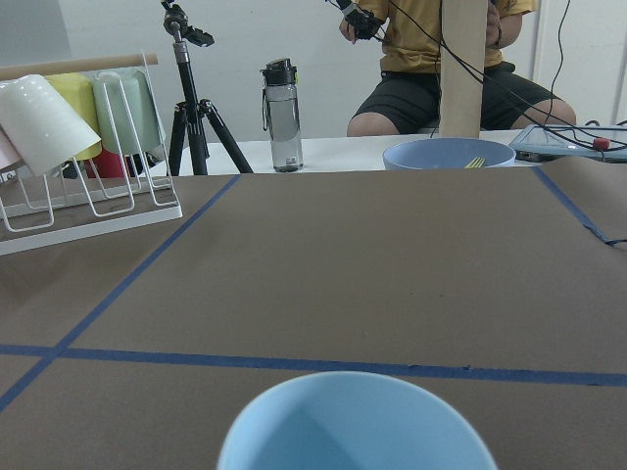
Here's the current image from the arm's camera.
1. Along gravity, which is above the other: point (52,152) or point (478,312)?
It's point (52,152).
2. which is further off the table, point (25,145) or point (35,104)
Point (35,104) is higher.
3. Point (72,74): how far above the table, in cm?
Its height is 16.0 centimeters.
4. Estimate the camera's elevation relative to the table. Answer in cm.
It's 18.9 centimeters up.
